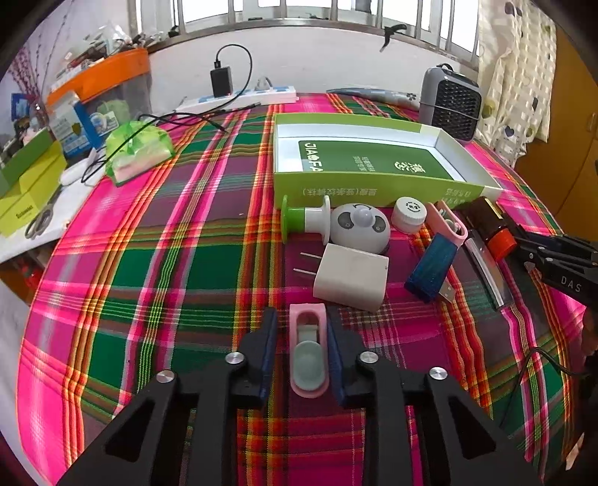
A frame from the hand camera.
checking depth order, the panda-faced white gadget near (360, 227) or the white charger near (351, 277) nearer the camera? white charger
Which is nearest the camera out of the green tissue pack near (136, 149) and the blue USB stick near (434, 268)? blue USB stick
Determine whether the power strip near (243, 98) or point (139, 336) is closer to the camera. point (139, 336)
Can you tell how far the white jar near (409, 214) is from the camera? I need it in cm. 15.7
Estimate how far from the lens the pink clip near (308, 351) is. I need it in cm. 10.7
